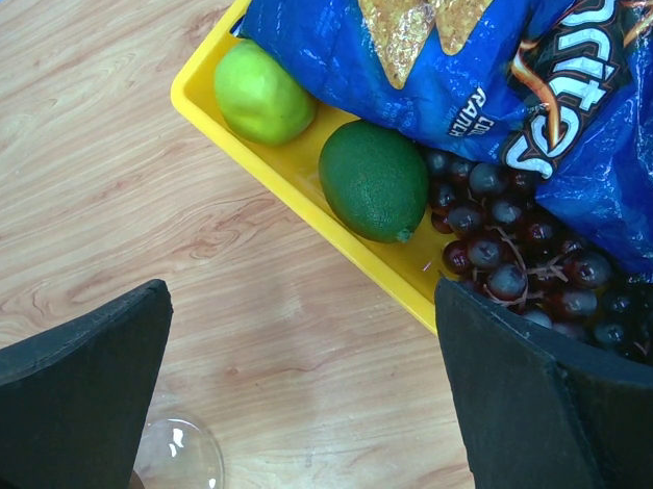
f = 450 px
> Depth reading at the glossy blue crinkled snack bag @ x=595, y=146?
About 21.3 cm from the camera.
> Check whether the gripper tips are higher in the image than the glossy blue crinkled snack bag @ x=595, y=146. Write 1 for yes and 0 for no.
0.
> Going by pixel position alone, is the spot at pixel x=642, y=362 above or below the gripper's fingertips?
In the image, the spot at pixel x=642, y=362 is below the gripper's fingertips.
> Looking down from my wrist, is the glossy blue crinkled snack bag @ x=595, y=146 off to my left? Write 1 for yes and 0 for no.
0
